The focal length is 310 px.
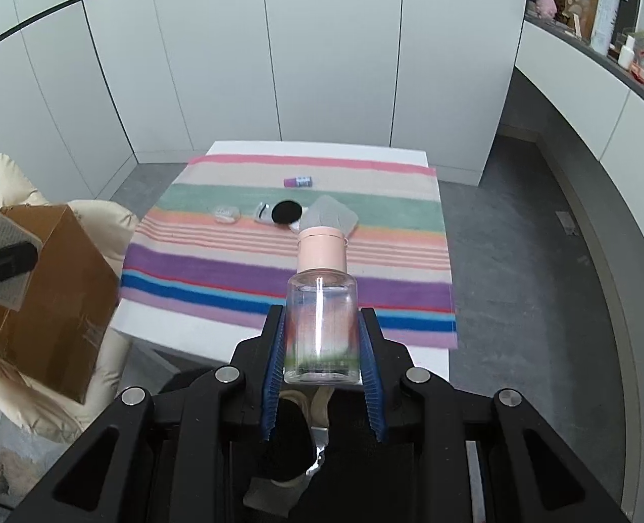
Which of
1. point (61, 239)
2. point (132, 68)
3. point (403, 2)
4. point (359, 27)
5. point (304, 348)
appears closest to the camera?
point (304, 348)

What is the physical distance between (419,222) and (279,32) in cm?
87.3

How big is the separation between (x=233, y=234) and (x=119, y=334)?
282 millimetres

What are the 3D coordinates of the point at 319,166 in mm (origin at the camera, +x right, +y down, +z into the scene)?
(-5, -208, 665)

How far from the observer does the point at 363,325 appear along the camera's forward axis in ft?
0.35

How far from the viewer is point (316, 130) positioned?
3.982ft

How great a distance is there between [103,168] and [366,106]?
4.275 ft

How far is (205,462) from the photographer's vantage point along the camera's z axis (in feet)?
0.16

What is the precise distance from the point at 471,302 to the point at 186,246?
0.87 m

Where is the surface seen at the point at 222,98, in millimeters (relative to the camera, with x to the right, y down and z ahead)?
(-422, -682, 1139)

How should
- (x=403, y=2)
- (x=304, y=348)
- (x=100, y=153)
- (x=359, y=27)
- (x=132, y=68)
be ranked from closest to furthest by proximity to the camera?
1. (x=304, y=348)
2. (x=403, y=2)
3. (x=359, y=27)
4. (x=132, y=68)
5. (x=100, y=153)

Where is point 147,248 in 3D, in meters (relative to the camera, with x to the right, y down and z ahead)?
(-0.335, -0.019, 0.531)

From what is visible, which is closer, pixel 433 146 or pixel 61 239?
pixel 61 239

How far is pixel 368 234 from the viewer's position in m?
0.55

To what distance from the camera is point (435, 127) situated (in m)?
1.10

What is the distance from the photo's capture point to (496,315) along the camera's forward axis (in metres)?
0.92

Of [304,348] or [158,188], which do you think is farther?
[158,188]

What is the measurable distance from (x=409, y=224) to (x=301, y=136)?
0.87 m

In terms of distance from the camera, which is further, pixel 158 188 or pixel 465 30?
pixel 158 188

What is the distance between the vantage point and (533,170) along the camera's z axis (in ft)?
4.48

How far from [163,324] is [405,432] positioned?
473 mm

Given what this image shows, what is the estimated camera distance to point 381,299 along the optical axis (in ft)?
1.54

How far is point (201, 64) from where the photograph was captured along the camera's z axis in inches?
39.68
